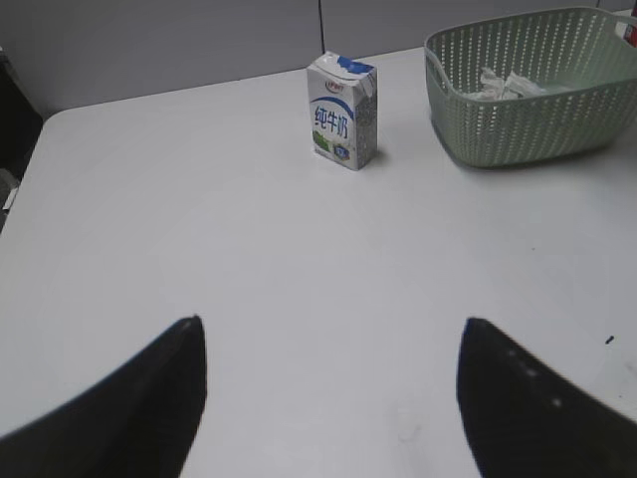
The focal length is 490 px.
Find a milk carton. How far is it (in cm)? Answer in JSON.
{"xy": [341, 84], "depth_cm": 45.7}
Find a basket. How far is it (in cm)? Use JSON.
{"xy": [571, 49], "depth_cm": 58.1}
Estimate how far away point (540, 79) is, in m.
0.608
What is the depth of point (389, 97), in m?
0.629
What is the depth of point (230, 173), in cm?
54.6
